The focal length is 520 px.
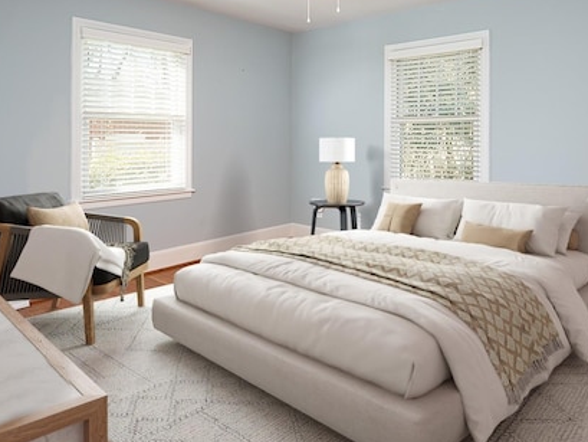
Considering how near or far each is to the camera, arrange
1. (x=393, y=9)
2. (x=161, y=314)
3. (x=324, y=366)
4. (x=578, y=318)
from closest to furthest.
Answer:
(x=324, y=366) → (x=578, y=318) → (x=161, y=314) → (x=393, y=9)

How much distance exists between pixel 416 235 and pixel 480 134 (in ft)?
4.67

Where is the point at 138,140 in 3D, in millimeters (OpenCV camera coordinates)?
(-1420, -748, 4934)

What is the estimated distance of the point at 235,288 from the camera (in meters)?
2.66

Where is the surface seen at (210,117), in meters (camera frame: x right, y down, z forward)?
(-0.85, -1.07, 5.42)

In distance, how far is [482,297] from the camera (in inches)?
87.5

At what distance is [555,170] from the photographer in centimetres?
411

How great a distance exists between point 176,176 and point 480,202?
3016mm

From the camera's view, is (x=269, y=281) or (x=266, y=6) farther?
(x=266, y=6)

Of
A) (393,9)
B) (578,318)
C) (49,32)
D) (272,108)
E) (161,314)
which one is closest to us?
(578,318)

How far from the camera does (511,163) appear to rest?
439 cm

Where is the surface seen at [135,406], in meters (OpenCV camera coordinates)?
(-0.71, 0.84, 2.48)

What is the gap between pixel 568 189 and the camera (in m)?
3.47

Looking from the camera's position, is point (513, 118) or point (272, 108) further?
point (272, 108)

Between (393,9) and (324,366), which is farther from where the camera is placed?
(393,9)

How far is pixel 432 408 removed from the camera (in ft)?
5.81

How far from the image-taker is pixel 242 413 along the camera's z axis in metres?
2.36

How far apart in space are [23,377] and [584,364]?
2613mm

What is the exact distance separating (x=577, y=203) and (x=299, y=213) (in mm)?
3434

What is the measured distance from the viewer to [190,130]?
525 centimetres

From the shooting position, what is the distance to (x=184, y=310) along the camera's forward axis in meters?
2.95

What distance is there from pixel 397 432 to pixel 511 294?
94 centimetres

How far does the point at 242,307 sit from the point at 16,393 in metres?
1.25
